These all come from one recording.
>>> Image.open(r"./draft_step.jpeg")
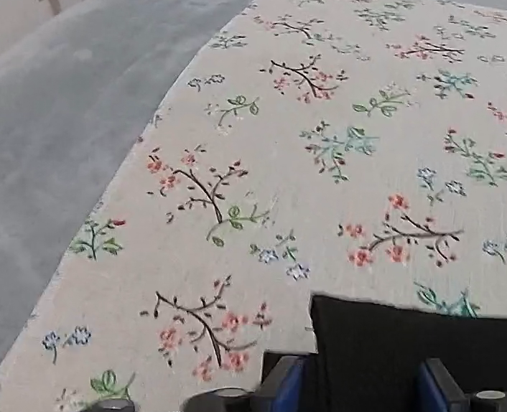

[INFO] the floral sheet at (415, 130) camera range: 30.0 centimetres
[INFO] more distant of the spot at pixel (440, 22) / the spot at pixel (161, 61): the spot at pixel (440, 22)
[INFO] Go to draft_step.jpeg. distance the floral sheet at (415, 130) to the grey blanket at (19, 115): 24.2 centimetres
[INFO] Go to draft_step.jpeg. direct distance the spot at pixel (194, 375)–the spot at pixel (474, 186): 17.3 centimetres
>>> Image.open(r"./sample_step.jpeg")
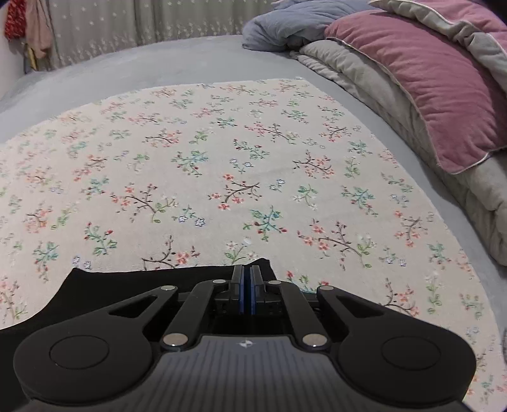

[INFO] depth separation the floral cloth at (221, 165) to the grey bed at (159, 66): 29.4 centimetres
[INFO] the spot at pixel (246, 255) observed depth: 20.9 centimetres
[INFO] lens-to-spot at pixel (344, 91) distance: 51.0 centimetres
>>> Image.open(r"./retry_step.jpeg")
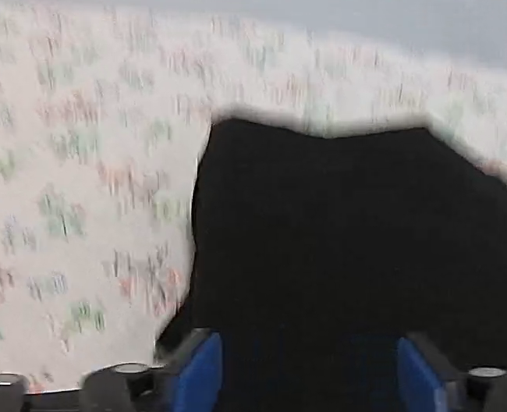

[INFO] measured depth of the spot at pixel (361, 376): 26.9 centimetres
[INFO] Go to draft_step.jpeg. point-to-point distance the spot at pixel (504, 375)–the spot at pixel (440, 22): 34.6 centimetres
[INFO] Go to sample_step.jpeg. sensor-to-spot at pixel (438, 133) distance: 27.0 centimetres
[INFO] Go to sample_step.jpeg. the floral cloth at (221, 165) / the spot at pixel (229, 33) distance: 206.9 centimetres
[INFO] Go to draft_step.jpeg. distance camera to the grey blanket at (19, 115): 31.2 centimetres
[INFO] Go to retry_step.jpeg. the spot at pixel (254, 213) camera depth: 36.3 centimetres
